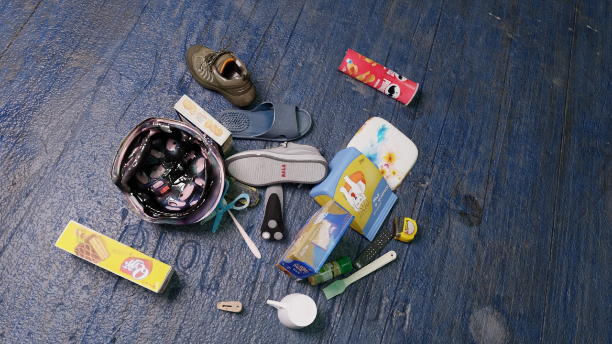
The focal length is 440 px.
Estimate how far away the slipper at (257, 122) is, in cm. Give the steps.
Opposite edges: (215, 117), (311, 125)
Real span parallel to the image plane ≈ 25.2 cm
Span in the image = √((311 − 215)² + (125 − 117)²) = 96 px
Distance = focal length × real span ÷ span in the image = 440 × 25.2 ÷ 96 = 115.5 cm
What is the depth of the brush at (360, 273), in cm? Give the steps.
Opposite edges: (324, 294), (396, 255)
Real span parallel to the image plane ≈ 20.8 cm
Span in the image = √((396 − 324)² + (294 − 255)²) = 82 px
Distance = focal length × real span ÷ span in the image = 440 × 20.8 ÷ 82 = 111.6 cm
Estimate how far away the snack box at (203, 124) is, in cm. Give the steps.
Opposite edges: (177, 101), (232, 148)
Real span parallel to the image plane ≈ 17.7 cm
Span in the image = √((232 − 177)² + (148 − 101)²) = 72 px
Distance = focal length × real span ÷ span in the image = 440 × 17.7 ÷ 72 = 108.2 cm
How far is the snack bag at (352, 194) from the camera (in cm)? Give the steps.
Opposite edges: (329, 163), (391, 209)
Real span parallel to the image plane ≈ 20.0 cm
Span in the image = √((391 − 329)² + (209 − 163)²) = 77 px
Distance = focal length × real span ÷ span in the image = 440 × 20.0 ÷ 77 = 114.3 cm
